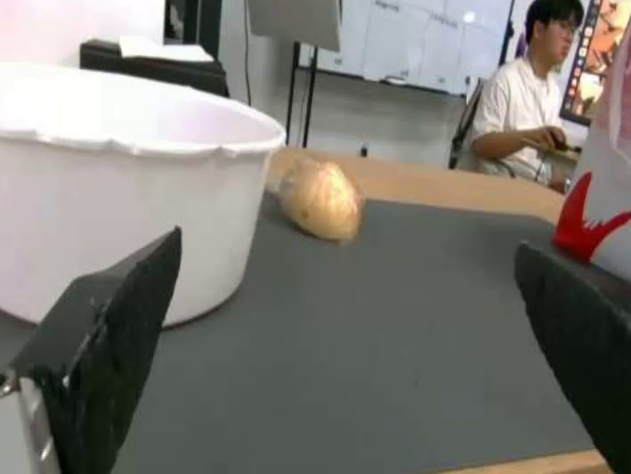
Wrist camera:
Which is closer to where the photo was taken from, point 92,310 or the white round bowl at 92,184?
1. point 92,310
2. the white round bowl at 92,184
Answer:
1.
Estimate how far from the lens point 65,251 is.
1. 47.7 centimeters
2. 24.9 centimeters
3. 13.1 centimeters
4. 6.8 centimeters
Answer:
2.
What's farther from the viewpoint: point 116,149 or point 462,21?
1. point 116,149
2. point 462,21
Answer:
2.
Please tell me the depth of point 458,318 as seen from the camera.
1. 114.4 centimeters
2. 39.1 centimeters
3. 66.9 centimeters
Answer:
2.
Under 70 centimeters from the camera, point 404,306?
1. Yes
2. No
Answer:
1.
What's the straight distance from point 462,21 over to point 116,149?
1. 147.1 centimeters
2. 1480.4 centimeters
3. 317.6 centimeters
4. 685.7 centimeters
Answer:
3.
